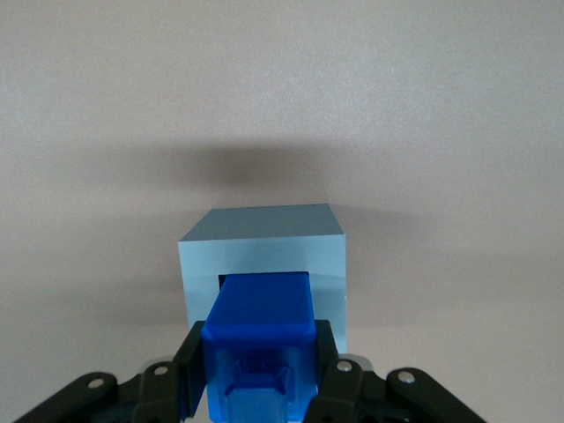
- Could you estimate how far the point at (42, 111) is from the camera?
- Around 24 cm.
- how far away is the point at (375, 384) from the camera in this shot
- It's roughly 10 cm from the lens.
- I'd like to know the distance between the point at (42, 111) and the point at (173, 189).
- My estimate is 11 cm.
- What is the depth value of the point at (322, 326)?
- About 14 cm.
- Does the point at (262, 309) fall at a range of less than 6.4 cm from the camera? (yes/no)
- no
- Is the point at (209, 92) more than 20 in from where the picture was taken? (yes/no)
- no
